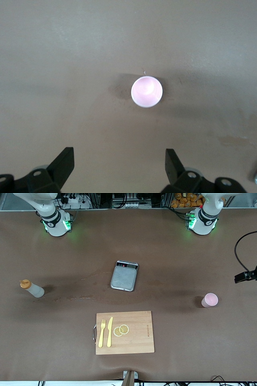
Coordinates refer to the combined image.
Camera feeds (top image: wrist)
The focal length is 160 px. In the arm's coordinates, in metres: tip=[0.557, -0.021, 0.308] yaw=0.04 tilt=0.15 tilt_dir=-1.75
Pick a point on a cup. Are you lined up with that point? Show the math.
Cup: at (146, 92)
Spot straight below the gripper: (129, 95)
Error right in the picture: about 0.050 m
Error up in the picture: about 0.014 m
Picture right, in the arm's axes = (cos(yaw), sin(yaw)) = (cos(0.04), sin(0.04)) = (0.999, 0.040)
Picture up, in the arm's axes = (-sin(yaw), cos(yaw)) = (-0.040, 0.999)
Move = error right * picture right + error up * picture up = 0.050 * (0.999, 0.040) + 0.014 * (-0.040, 0.999) = (0.049, 0.016) m
Target = tip + move = (0.557, -0.021) + (0.049, 0.016) = (0.606, -0.005) m
Length of the move = sqrt(0.049^2 + 0.016^2) = 0.052 m
Lined up (within 0.02 m)? 0.052 >= 0.02, so no
